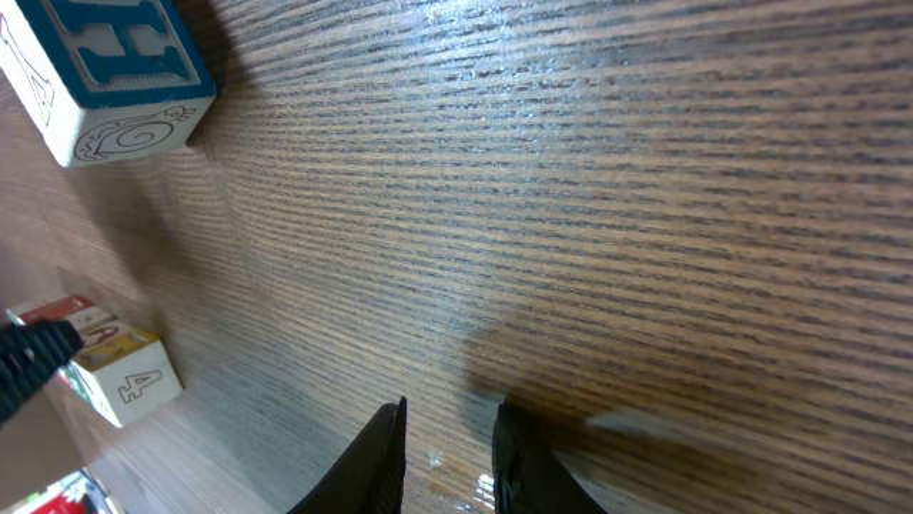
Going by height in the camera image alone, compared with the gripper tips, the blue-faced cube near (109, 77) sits higher.
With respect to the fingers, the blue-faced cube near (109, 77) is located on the left.
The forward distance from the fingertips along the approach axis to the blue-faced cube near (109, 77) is 2.9 centimetres.
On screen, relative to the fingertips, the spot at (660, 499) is lower.
